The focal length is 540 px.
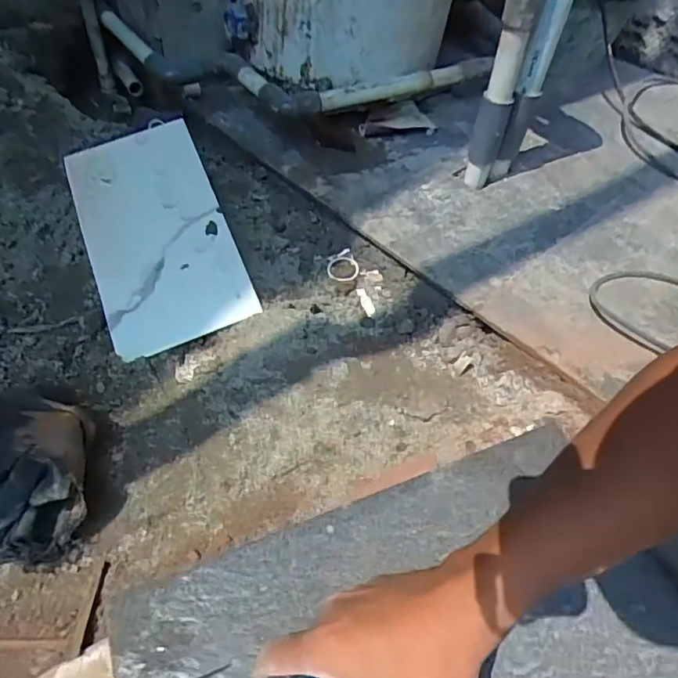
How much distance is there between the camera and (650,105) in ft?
3.28

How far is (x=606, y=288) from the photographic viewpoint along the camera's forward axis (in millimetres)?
662

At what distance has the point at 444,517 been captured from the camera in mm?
439

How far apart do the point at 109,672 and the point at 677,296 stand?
69.1 centimetres

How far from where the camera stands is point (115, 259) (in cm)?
65.4

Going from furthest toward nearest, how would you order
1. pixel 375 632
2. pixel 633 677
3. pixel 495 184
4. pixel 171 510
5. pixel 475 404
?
pixel 495 184, pixel 475 404, pixel 171 510, pixel 633 677, pixel 375 632

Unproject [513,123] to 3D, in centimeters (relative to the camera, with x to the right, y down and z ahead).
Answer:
(23.8, -29.3, 74.1)

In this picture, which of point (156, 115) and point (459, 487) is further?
point (156, 115)

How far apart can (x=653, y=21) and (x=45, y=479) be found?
1.37 m

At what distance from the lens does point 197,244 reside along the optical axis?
2.169ft

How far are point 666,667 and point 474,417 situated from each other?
256mm

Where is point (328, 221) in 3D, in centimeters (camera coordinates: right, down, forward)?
(-1.5, -16.3, 76.0)

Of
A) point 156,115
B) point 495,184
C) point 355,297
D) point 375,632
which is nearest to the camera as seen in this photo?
point 375,632

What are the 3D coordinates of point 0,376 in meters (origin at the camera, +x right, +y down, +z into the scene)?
(-0.363, 0.041, 0.584)

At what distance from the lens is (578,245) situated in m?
0.71

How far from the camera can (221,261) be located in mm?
656

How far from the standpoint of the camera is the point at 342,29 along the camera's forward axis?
0.83m

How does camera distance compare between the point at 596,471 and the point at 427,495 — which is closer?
the point at 596,471

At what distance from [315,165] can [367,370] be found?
1.205 feet

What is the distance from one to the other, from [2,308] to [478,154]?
25.06 inches

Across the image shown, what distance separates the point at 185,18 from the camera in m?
0.90

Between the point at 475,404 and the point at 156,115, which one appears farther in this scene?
the point at 156,115

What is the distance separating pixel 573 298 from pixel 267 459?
0.40 m
